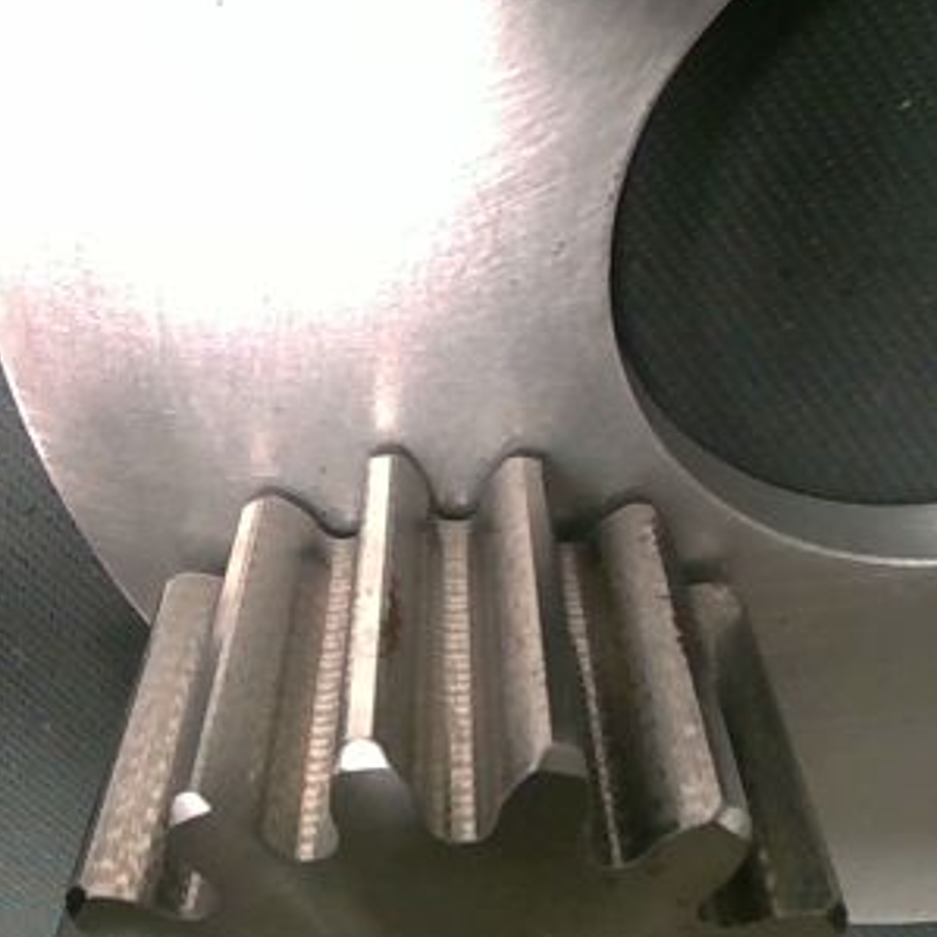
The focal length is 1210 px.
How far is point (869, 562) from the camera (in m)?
0.091
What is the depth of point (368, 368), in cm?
8.4
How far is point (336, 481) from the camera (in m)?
0.089
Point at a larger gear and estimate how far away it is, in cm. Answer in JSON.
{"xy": [459, 863], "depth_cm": 6.8}
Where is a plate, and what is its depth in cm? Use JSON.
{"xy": [308, 126], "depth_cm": 7.5}
